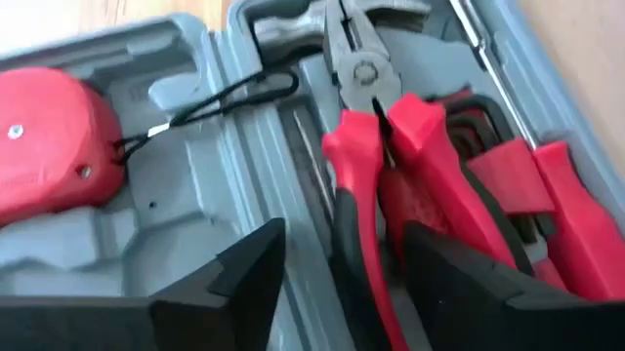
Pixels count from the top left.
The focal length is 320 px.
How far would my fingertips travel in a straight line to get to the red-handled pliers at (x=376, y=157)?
About 31 millimetres.

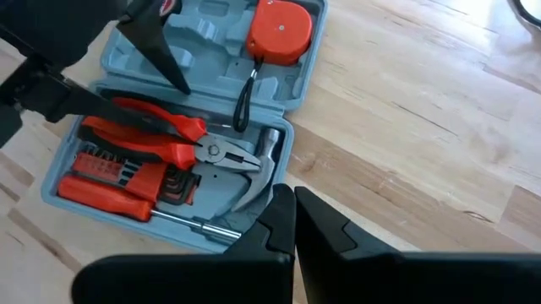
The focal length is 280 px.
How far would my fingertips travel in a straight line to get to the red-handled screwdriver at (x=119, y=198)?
About 183 millimetres.

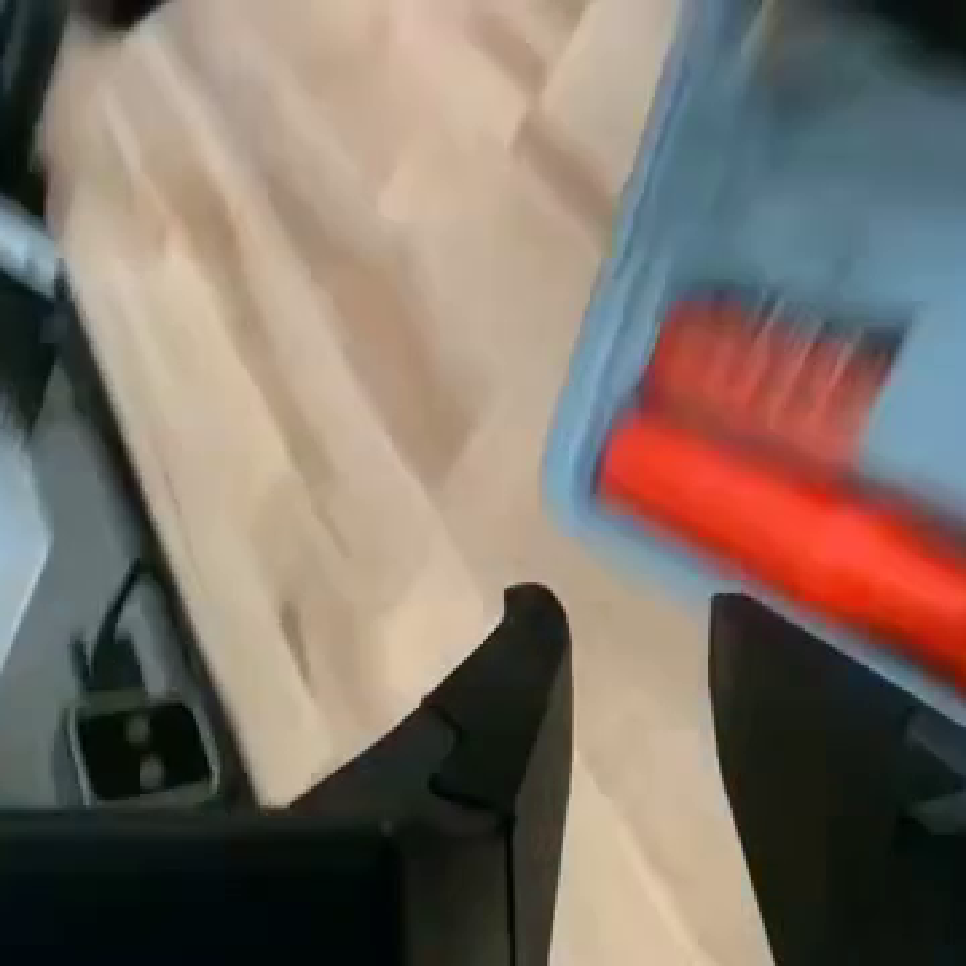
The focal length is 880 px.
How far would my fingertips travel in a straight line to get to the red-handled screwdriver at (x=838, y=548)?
About 40 millimetres.

